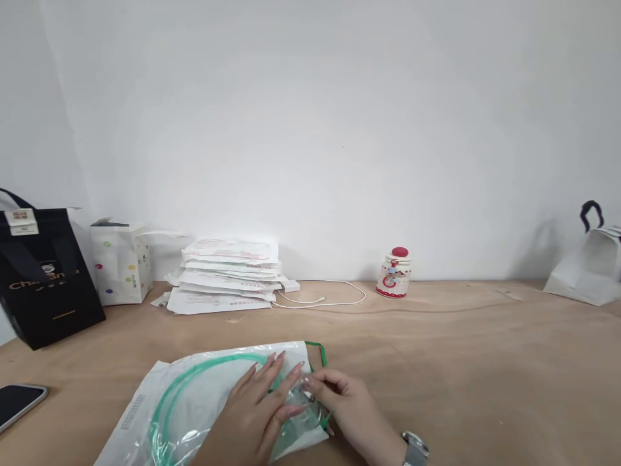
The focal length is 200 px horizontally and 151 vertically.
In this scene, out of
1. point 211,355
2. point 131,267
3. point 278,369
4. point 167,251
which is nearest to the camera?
point 278,369

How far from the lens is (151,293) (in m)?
0.507

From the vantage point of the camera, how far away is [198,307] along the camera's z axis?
17.59 inches

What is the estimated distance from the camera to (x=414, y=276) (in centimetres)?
76.6

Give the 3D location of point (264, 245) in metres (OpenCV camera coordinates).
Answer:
(-0.129, 0.045, 0.546)

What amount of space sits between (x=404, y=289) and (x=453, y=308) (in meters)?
0.124

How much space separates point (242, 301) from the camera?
0.492 meters

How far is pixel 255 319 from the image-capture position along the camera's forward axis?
0.451 meters

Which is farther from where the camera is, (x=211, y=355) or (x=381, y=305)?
(x=381, y=305)

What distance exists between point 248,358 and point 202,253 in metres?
0.297

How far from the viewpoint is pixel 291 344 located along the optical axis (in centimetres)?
31.4

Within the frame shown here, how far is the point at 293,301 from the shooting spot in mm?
551

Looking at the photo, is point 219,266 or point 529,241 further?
point 529,241

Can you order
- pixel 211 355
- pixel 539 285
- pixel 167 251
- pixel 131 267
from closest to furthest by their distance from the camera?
1. pixel 211 355
2. pixel 131 267
3. pixel 167 251
4. pixel 539 285

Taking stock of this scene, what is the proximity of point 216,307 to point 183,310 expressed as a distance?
0.245 ft

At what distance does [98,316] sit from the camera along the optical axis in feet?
1.196

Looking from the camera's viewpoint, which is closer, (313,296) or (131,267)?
(131,267)

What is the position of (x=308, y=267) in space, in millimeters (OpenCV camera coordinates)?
(-12, 149, 674)

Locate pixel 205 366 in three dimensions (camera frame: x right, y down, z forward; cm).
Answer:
(-16.0, 27.0, 28.5)

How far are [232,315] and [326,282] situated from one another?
334mm

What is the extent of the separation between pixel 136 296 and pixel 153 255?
0.501 feet

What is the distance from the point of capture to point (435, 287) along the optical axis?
2.410 ft

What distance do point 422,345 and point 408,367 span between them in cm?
8.0
